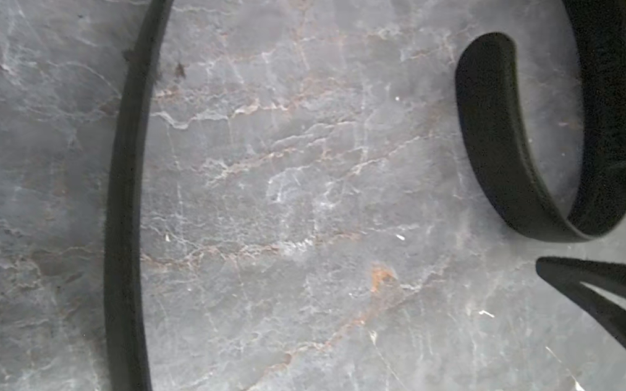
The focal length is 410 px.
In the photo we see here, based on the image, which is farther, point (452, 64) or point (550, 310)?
point (550, 310)

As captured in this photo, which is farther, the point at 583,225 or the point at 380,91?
the point at 583,225

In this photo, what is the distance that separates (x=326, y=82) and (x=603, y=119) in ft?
0.912

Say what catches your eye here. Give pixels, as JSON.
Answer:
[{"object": "uncoiled belt", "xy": [126, 234]}]

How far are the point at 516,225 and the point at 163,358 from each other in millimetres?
250

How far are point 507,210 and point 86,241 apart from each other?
0.858 feet

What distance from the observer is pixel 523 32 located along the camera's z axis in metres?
0.345

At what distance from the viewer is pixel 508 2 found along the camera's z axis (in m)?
0.334

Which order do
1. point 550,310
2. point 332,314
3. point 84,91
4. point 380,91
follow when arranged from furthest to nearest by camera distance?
point 550,310 > point 380,91 > point 332,314 > point 84,91

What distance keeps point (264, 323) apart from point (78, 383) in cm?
8.1

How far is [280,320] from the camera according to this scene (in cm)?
18.9

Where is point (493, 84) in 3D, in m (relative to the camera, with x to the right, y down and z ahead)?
(0.098, -0.058, 0.274)

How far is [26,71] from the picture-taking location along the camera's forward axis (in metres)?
0.126

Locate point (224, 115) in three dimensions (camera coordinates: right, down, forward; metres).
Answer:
(-0.039, -0.032, 0.177)

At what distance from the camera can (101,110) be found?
0.142 meters

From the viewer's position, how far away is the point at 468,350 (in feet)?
0.916

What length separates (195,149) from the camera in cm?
16.7

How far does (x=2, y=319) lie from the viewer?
0.115m
